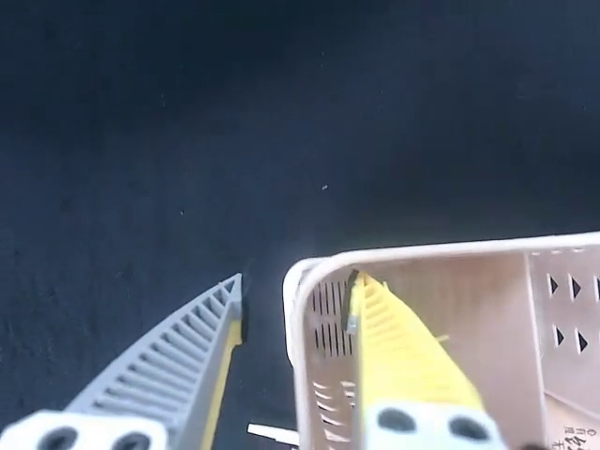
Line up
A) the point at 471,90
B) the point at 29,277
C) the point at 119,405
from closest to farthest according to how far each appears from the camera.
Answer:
the point at 119,405
the point at 29,277
the point at 471,90

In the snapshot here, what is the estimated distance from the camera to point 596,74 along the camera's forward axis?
285mm

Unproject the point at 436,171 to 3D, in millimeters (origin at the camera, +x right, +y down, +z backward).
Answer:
(94, -31, -275)

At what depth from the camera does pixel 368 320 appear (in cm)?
10.8

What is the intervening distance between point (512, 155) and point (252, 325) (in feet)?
0.653

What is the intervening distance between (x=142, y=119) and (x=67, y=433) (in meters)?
0.223

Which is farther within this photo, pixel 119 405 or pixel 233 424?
pixel 233 424

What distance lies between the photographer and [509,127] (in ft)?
0.919

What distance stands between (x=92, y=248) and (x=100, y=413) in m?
0.198

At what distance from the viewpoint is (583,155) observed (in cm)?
27.9

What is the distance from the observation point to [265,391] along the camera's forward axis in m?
0.255

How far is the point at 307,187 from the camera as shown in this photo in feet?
0.865

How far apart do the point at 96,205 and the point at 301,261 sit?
12.8 centimetres

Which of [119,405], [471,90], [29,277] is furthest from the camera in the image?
[471,90]

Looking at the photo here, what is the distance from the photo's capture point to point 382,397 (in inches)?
3.20

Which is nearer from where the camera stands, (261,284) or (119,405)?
(119,405)

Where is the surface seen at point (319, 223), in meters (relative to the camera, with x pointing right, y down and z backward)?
(0.018, 0.003, -0.263)

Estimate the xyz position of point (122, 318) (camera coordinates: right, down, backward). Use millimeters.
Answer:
(-99, 59, -254)

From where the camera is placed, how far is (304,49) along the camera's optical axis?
0.889 ft

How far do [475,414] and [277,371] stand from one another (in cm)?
19.3

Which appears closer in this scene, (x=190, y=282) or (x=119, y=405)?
(x=119, y=405)

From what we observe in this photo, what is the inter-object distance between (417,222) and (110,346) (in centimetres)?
20.0

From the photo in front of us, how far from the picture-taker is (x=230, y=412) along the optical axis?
0.253 metres
